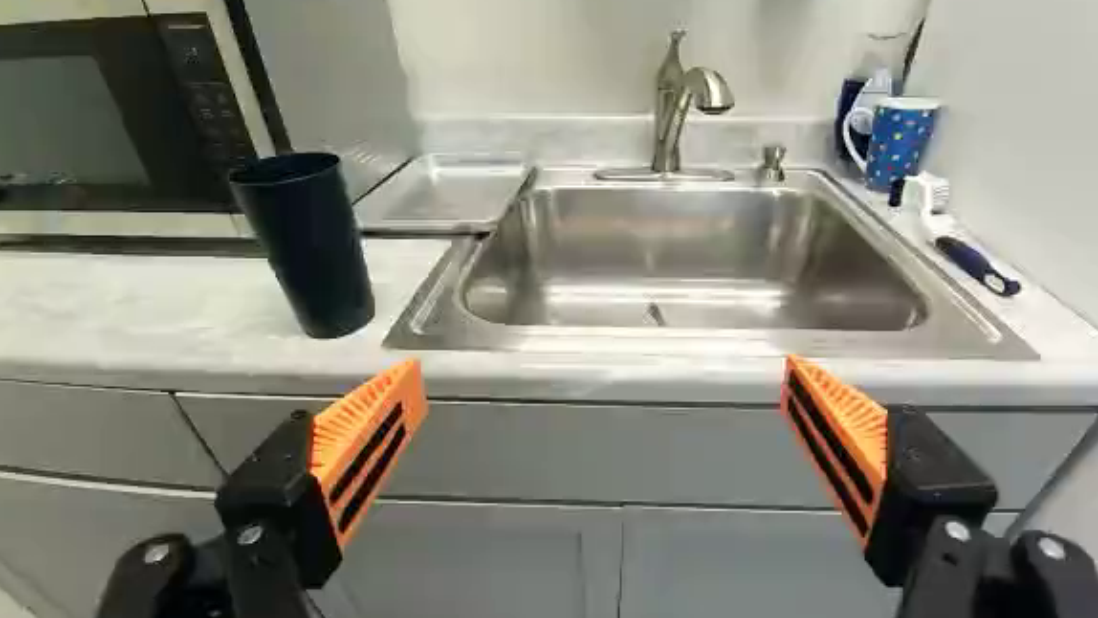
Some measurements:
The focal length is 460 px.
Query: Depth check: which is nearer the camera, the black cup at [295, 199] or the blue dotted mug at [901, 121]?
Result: The closer one is the black cup.
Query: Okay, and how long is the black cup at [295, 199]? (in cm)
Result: I'd guess 18.1 cm.
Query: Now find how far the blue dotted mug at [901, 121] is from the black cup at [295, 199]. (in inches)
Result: About 31.9 in.
